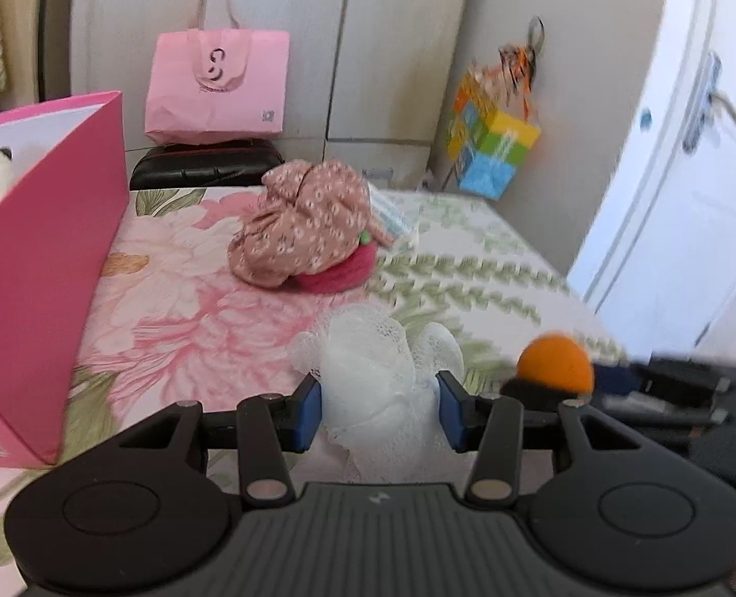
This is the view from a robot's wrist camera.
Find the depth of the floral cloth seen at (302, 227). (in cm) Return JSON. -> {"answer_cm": 22.3}
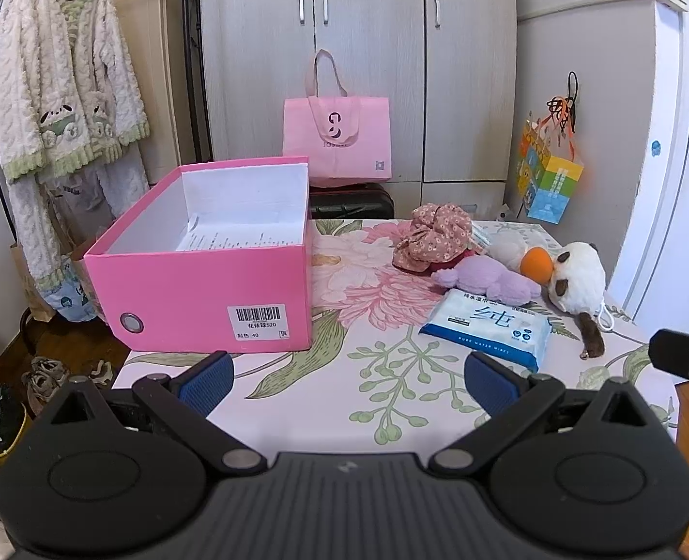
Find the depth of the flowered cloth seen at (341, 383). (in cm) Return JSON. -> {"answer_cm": 29.9}
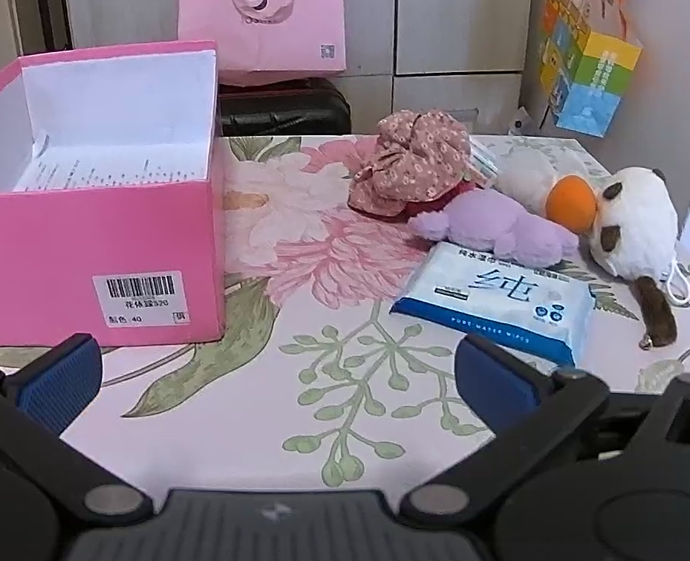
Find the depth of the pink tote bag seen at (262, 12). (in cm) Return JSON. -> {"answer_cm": 93.4}
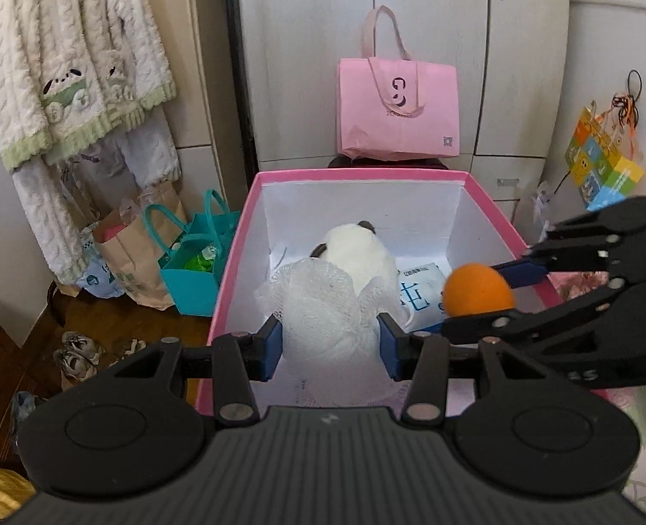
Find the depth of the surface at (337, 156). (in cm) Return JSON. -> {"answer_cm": 92.3}
